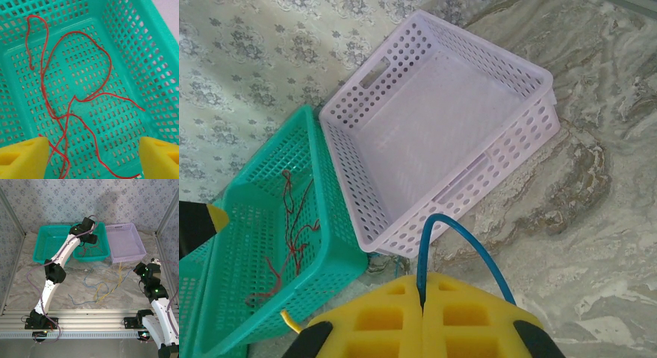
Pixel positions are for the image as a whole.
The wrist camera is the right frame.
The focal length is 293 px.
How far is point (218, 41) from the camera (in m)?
0.447
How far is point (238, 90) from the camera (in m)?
0.505
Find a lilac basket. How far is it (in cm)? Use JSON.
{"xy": [493, 46], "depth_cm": 32.7}
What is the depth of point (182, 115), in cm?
50.7
